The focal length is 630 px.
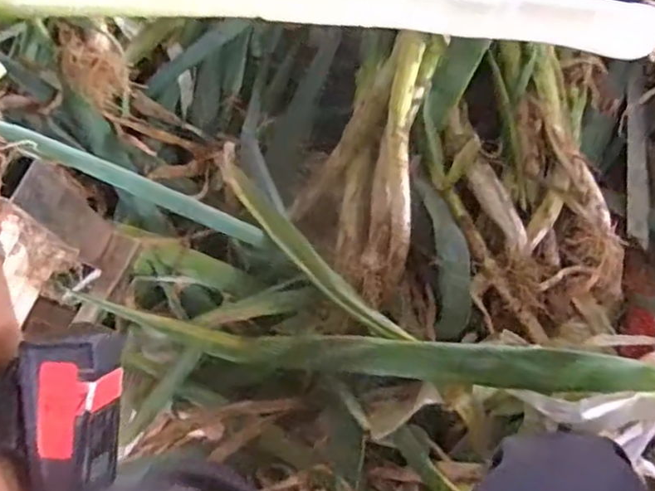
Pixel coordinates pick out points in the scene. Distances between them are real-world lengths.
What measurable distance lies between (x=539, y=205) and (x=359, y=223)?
0.223 metres

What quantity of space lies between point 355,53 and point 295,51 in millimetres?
108

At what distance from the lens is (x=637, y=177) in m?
0.807

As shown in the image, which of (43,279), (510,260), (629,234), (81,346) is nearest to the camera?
(81,346)

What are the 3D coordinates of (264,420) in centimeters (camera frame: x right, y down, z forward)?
(-6.8, 19.1, 70.1)

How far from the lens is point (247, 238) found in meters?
0.697

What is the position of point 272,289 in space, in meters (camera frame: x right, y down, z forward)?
(-0.060, 0.049, 0.708)

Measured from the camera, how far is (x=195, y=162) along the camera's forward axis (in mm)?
806

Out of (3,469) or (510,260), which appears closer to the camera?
(3,469)

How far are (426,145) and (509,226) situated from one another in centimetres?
14.1

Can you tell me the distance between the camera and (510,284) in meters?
0.693

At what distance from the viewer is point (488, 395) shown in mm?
637

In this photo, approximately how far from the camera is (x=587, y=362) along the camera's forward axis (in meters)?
0.600

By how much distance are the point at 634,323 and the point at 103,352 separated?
2.104ft

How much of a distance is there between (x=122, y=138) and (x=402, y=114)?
0.335m

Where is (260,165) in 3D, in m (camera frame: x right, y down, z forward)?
(-0.082, -0.099, 0.788)

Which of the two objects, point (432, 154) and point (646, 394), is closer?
point (646, 394)

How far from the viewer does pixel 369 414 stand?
0.672 m

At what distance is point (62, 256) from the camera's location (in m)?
0.617

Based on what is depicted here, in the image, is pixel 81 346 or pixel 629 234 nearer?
pixel 81 346

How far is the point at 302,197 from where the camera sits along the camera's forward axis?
76.6 centimetres

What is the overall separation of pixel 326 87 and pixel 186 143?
0.643ft

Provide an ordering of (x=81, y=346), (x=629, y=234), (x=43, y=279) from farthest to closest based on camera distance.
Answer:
1. (x=629, y=234)
2. (x=43, y=279)
3. (x=81, y=346)
